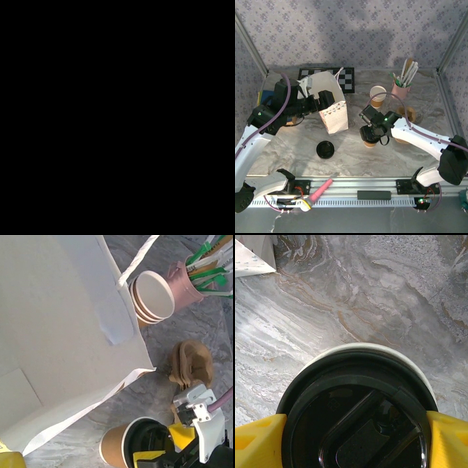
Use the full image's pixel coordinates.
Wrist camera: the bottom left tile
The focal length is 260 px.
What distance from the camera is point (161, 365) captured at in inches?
22.67

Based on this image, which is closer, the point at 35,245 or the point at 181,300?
the point at 35,245

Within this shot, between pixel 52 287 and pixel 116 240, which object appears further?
pixel 116 240

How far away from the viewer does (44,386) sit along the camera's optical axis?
0.38 m

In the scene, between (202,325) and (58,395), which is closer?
(58,395)

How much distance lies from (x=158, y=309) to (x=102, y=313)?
0.24 metres

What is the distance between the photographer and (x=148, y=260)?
25.65 inches

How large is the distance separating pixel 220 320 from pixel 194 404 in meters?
0.57

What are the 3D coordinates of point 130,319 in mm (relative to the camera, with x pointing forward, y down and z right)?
(203, -24, 11)

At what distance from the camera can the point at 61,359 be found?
1.014 feet

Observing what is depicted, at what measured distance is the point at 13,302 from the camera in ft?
1.11

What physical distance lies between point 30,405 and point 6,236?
0.23 metres

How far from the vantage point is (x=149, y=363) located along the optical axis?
0.635 feet

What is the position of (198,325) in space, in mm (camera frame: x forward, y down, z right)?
(693, -70, 221)

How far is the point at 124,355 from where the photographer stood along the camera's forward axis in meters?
0.22

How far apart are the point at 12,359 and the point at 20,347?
0.04 meters

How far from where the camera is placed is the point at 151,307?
1.448 feet
